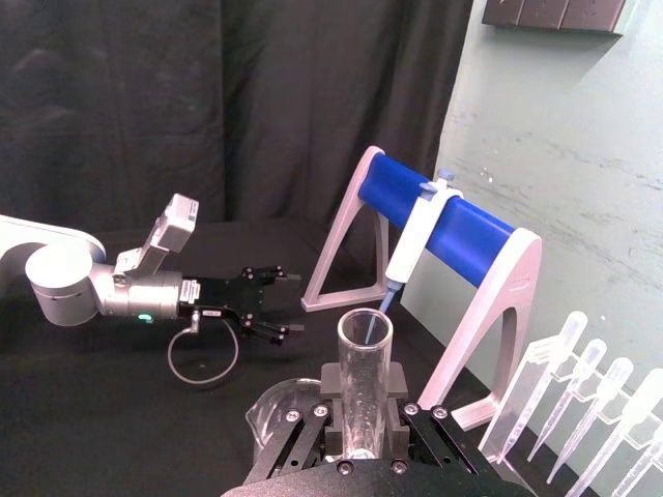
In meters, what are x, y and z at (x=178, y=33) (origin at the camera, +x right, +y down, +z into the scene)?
(-0.260, -0.370, 0.693)

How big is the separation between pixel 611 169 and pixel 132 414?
787 mm

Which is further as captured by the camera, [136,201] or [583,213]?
[136,201]

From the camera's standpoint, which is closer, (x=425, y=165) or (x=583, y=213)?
(x=583, y=213)

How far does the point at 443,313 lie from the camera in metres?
1.067

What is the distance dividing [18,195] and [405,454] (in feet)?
2.803

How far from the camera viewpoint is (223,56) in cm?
75.0

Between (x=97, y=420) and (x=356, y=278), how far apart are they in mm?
485

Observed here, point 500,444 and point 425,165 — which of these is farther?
point 425,165

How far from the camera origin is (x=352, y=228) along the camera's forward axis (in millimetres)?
1029

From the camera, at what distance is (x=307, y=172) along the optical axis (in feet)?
3.095

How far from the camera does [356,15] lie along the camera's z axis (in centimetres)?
79.0

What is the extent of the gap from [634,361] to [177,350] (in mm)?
731

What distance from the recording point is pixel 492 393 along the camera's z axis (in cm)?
54.0

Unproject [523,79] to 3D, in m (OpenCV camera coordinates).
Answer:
(0.371, -0.328, 0.778)

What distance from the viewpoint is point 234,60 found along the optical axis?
0.766m

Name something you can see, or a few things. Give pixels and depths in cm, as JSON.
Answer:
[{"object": "tube", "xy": [364, 374], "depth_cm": 12.8}]

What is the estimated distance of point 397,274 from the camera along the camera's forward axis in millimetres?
479
